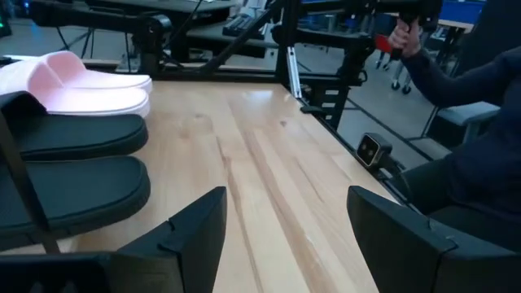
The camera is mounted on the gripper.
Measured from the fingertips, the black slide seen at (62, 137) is two hundred ninety-one millimetres away.
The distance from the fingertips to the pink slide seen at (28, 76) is three hundred ninety-three millimetres.
